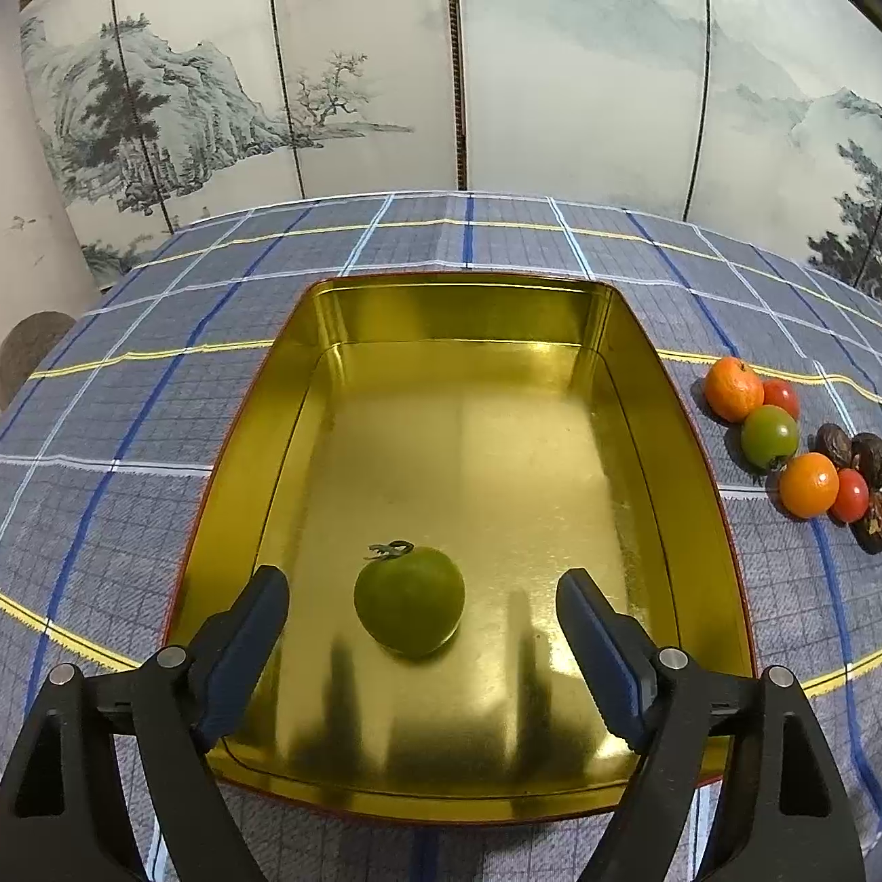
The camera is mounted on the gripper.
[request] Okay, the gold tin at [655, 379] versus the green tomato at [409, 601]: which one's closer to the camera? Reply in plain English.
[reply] Between the green tomato at [409, 601] and the gold tin at [655, 379], the nearer to the camera turns out to be the green tomato.
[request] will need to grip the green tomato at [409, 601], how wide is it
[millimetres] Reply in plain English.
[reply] The real-world width of the green tomato at [409, 601] is close to 37 millimetres.
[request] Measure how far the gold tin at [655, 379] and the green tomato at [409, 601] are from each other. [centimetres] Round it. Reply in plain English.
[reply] The real-world distance between the gold tin at [655, 379] and the green tomato at [409, 601] is approximately 14 centimetres.
